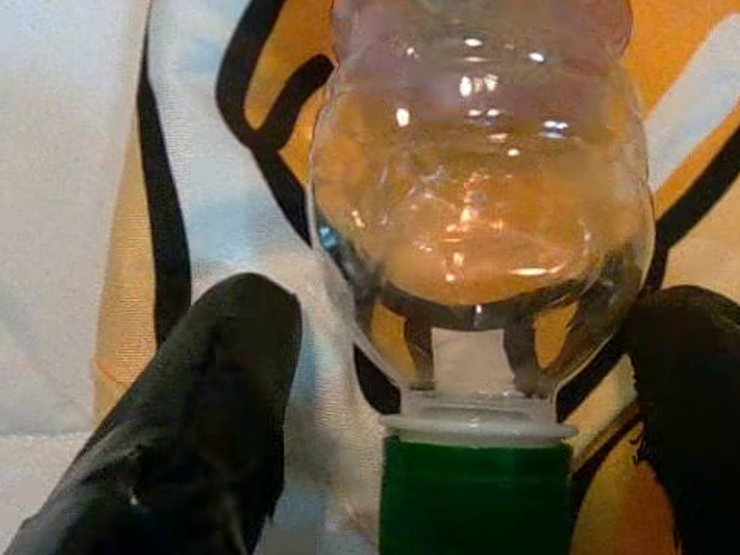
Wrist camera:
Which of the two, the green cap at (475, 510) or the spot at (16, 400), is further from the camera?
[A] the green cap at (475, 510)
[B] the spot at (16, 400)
B
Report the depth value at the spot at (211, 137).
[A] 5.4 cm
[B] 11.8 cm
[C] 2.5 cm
B
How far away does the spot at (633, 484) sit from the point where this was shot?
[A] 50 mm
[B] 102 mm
B
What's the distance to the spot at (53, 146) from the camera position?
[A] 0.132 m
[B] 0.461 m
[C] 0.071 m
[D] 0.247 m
A
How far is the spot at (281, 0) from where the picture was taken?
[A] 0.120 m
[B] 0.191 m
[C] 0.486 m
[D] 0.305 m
A
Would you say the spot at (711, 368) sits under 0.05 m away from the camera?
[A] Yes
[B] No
B
